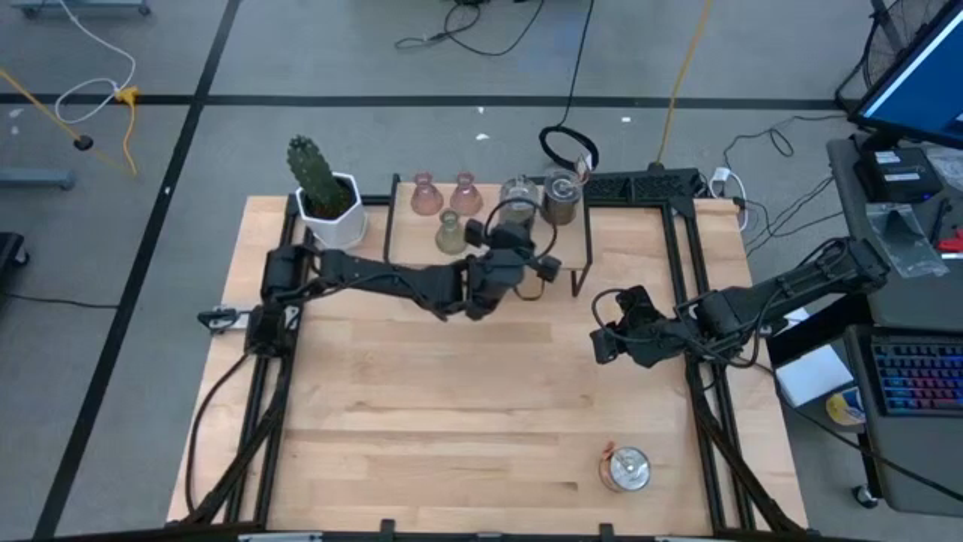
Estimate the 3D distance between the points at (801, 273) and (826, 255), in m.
0.050
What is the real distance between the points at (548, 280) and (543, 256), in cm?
5.0
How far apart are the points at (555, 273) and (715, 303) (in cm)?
24.9
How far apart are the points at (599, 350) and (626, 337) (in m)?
0.066
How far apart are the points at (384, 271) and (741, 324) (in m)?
0.524
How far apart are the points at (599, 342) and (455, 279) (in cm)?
25.4
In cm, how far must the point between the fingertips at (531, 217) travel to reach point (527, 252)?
9.4
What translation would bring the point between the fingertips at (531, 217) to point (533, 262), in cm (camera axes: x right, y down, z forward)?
-0.3, 8.5, -5.4
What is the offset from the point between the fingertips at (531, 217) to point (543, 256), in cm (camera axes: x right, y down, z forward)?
1.3, 7.5, -7.6
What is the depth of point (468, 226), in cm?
84.2
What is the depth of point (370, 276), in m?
0.718
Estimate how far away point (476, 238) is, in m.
0.854
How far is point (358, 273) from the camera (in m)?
0.710
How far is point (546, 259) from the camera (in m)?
0.818
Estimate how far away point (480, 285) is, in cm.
74.0
